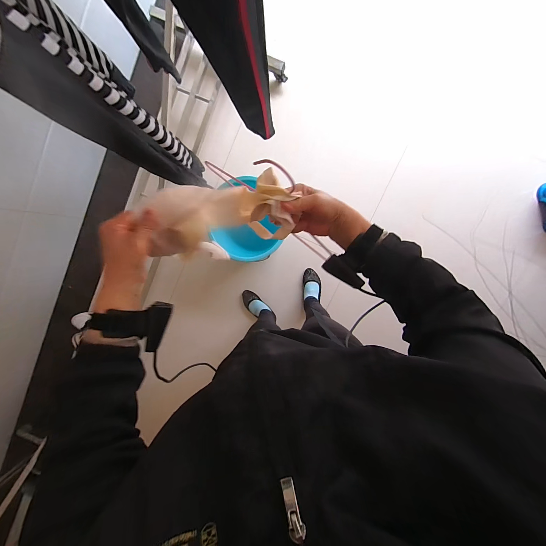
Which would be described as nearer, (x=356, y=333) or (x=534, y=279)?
(x=356, y=333)

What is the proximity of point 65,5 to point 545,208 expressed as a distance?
2291mm

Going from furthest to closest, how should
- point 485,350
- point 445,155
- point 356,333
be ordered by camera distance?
point 445,155, point 356,333, point 485,350

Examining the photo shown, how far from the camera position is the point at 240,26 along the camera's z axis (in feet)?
1.524

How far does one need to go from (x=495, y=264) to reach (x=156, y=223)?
1945mm

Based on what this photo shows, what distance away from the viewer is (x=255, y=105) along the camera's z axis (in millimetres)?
741

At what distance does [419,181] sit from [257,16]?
177.5 centimetres

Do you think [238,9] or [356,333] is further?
[356,333]

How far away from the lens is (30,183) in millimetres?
1159

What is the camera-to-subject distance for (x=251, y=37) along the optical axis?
480 mm

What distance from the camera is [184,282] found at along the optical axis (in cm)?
139.6

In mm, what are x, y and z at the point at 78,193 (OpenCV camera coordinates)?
(-1122, -459, 1416)

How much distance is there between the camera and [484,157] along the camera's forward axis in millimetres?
1443

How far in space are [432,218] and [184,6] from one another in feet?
6.302

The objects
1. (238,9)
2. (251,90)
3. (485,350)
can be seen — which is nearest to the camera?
(485,350)

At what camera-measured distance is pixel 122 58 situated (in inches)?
46.64

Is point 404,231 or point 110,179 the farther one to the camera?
point 404,231

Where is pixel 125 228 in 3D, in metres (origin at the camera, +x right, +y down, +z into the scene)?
(-0.203, -0.061, 0.338)

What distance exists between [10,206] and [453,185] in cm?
247.4

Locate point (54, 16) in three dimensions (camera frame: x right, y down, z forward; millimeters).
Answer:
(-363, -427, 409)

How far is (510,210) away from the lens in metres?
1.367

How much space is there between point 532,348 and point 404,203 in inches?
48.72

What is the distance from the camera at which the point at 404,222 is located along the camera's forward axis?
207.5cm
